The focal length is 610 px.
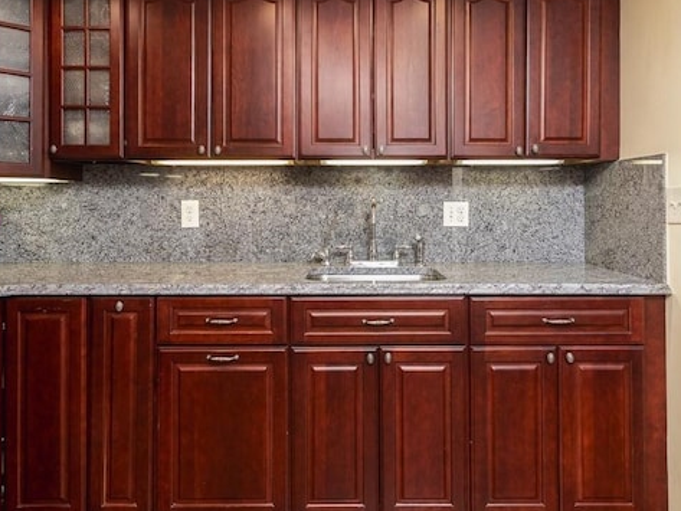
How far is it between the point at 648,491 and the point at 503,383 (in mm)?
619

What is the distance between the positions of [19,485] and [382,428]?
1.26m

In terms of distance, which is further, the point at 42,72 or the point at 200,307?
the point at 42,72

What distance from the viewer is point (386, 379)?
6.81 ft

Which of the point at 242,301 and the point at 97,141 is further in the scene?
the point at 97,141

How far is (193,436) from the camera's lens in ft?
6.99

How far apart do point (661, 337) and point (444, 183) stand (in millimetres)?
1139

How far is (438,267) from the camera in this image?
8.72ft

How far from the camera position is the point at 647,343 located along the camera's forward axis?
6.64ft

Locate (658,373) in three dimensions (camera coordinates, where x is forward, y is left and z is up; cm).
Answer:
(202, -109, -40)

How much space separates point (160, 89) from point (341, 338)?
1256mm

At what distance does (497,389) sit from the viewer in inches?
81.0

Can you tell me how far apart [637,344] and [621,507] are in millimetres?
562

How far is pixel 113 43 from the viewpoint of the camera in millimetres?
2486

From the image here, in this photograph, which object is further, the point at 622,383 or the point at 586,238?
the point at 586,238

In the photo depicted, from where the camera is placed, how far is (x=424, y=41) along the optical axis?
7.90ft

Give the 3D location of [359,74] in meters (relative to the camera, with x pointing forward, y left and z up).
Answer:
(2.43, -0.08, 0.73)

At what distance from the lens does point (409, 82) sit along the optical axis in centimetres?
241

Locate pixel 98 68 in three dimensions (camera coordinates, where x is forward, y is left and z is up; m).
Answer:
(2.50, 0.97, 0.75)

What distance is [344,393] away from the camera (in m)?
2.09

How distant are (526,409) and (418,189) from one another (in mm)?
1125
